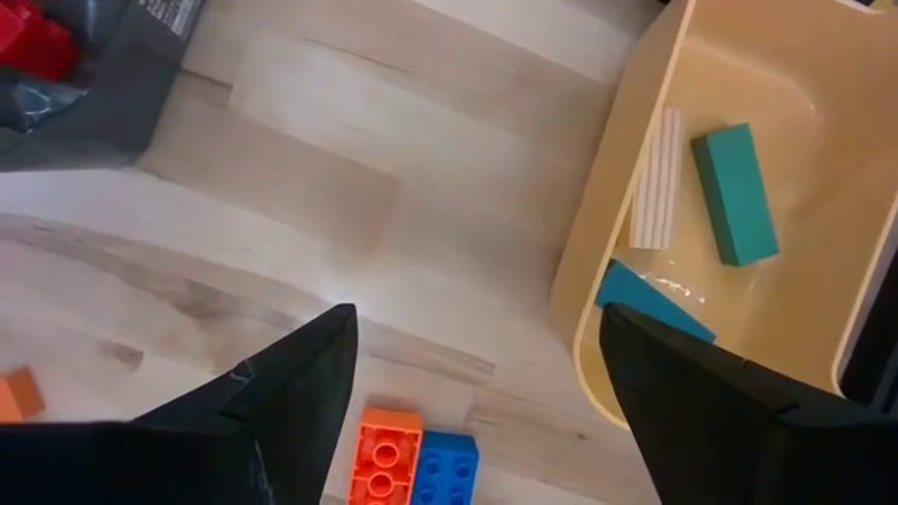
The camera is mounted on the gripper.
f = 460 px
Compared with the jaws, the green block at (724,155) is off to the right.
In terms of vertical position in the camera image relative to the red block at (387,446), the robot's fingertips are further up.
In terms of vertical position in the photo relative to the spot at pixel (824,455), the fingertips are further up.
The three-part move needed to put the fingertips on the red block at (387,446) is 1.6 in to the left, 4.8 in down and 3.5 in forward.
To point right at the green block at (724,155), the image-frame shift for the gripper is up.
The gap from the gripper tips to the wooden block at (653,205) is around 6.5 in.
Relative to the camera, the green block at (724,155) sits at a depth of 9.3 in.
